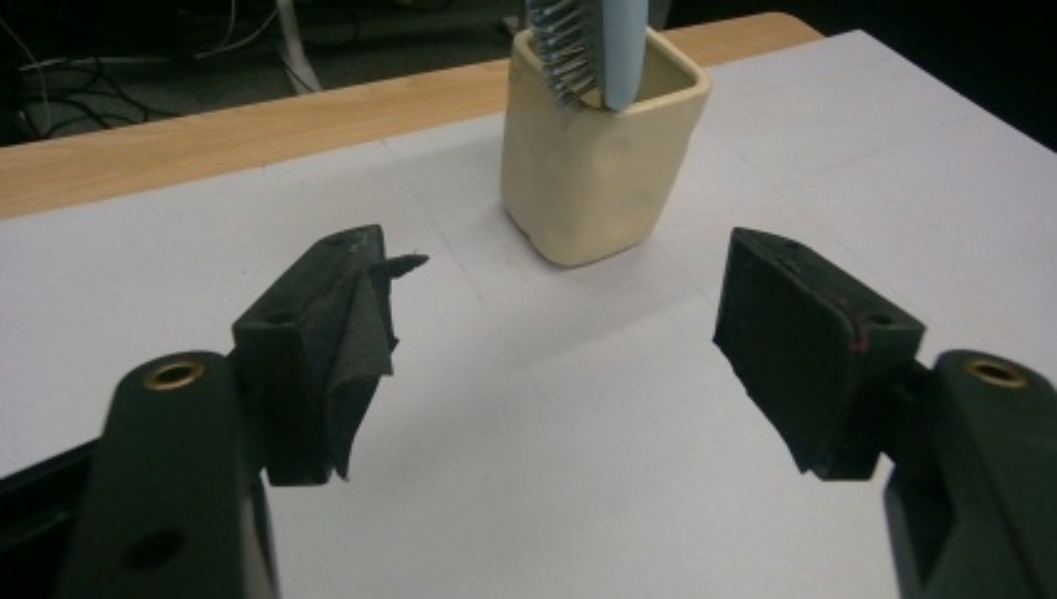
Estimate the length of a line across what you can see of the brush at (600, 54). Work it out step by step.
True span ≈ 3.8 cm
Endpoints: (539, 54), (641, 54)
Span in the image = 641 - 539 = 102 px
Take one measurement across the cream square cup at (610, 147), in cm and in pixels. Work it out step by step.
True span ≈ 9.5 cm
Endpoints: (505, 139), (684, 154)
Span in the image = sqrt((684 - 505)^2 + (154 - 139)^2) = 180 px
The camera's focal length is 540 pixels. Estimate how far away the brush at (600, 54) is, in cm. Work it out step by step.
Depth = focal length * true span / span in the image = 540 * 3.8 / 102 = 20.1 cm
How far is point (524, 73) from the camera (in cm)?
26.0
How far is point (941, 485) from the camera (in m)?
0.065
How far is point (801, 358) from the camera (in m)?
0.086
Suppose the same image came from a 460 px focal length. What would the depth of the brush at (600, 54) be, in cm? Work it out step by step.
Depth = focal length * true span / span in the image = 460 * 3.8 / 102 = 17.1 cm
